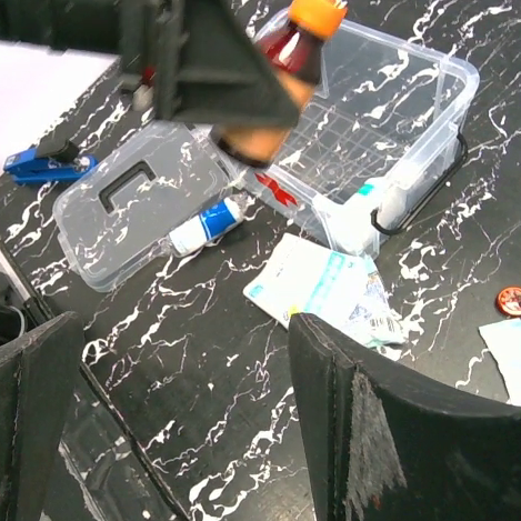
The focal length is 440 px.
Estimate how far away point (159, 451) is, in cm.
44.2
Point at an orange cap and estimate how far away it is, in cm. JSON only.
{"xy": [320, 17], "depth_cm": 22.5}
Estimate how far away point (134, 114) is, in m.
0.646
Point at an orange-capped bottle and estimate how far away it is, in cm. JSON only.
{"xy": [292, 47], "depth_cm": 23.2}
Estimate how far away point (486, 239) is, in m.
0.405
